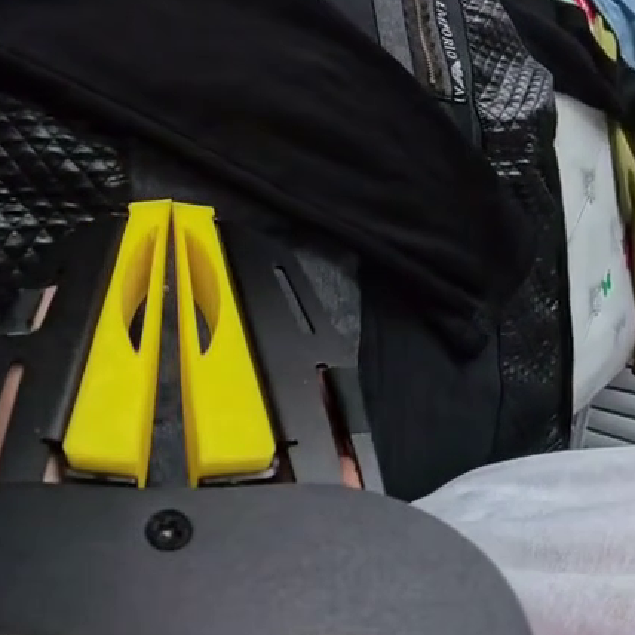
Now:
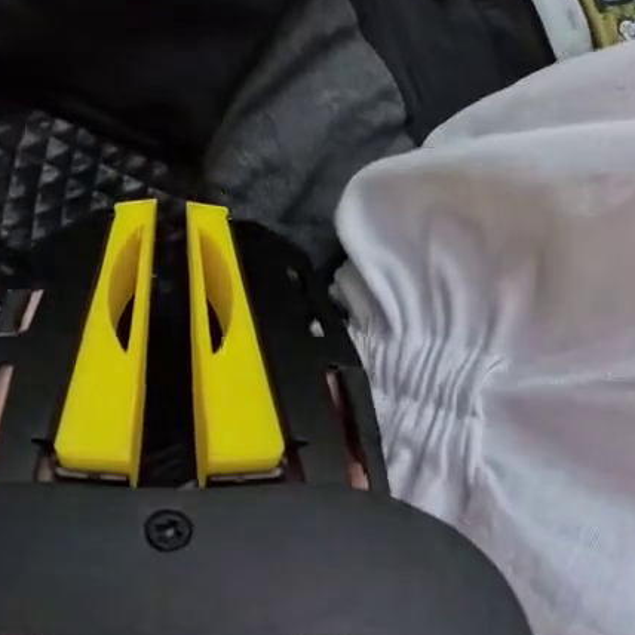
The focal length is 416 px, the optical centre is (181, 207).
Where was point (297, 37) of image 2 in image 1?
hidden
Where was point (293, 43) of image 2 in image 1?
hidden
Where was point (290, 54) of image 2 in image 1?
hidden
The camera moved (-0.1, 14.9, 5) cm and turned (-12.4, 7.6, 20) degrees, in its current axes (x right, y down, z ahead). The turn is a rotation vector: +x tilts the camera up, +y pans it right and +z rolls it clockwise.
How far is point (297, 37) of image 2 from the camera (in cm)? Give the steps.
Same point in image 1: hidden, so can't triangulate
Depth ≈ 21.5 cm
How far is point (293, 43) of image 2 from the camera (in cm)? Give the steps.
Same point in image 1: hidden, so can't triangulate
Depth ≈ 21.4 cm
